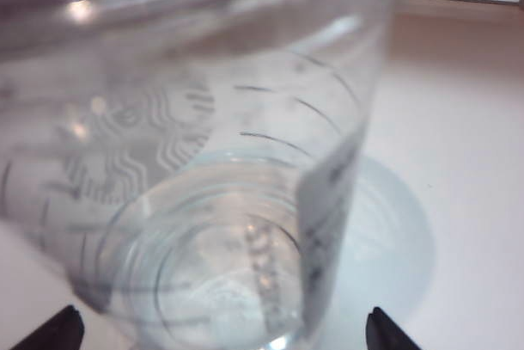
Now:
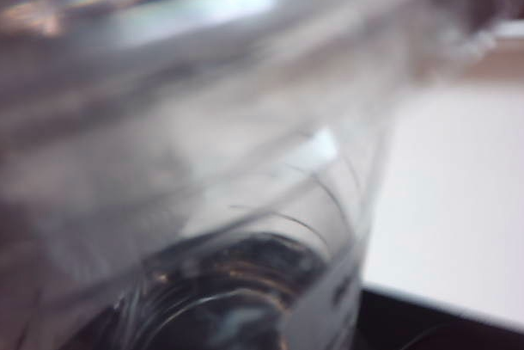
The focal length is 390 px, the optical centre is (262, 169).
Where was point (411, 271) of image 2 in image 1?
out of view
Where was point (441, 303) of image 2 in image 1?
out of view
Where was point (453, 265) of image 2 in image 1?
out of view
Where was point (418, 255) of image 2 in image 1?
out of view
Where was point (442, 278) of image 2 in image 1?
out of view
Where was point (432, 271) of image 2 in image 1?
out of view
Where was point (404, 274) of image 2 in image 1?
out of view
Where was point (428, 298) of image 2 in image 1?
out of view
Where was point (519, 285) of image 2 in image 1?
out of view
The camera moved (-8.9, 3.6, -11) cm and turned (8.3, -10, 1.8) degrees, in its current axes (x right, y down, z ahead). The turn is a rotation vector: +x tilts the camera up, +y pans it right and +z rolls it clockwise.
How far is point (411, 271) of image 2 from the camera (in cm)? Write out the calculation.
Match in image 1: out of view, so can't triangulate
Depth ≈ 21.0 cm
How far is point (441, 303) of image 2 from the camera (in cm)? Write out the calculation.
Match in image 1: out of view, so can't triangulate
Depth ≈ 19.1 cm
